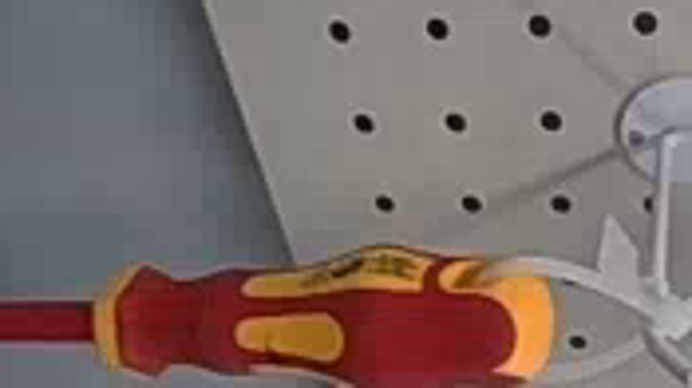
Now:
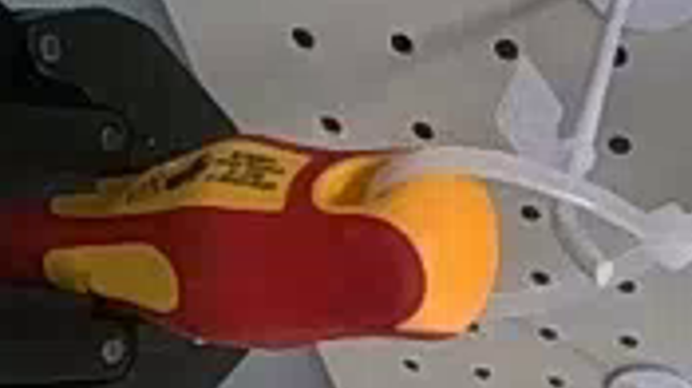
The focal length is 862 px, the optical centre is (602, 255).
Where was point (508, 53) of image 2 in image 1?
[560, 207]
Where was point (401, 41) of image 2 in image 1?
[471, 202]
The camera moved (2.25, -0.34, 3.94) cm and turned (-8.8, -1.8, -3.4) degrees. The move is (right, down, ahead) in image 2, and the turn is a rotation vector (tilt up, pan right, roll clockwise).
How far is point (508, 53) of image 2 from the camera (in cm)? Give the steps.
Match in image 1: (560, 207)
Lens distortion: small
Without the rotation = (560, 207) rotated by (8.8, 1.8, 3.4) degrees = (594, 70)
Parallax in x = 594 - 508 = 86 px
Pixels from centre = 594 - 602 = -8 px
Depth = (focal length * move right - pixels from centre * move ahead) / parallax = (862 * 2.25 - (-8) * 3.94) / 86 = (1939.5 - (-31.52)) / 86 = 1971.02 / 86 = 22.9 cm
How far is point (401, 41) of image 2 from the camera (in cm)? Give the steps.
Match in image 1: (471, 202)
Lens distortion: small
Without the rotation = (471, 202) rotated by (8.8, 1.8, 3.4) degrees = (503, 60)
Parallax in x = 503 - 401 = 102 px
Pixels from centre = 503 - 602 = -99 px
Depth = (focal length * move right - pixels from centre * move ahead) / parallax = (862 * 2.25 - (-99) * 3.94) / 102 = (1939.5 - (-390.06)) / 102 = 2329.56 / 102 = 22.8 cm
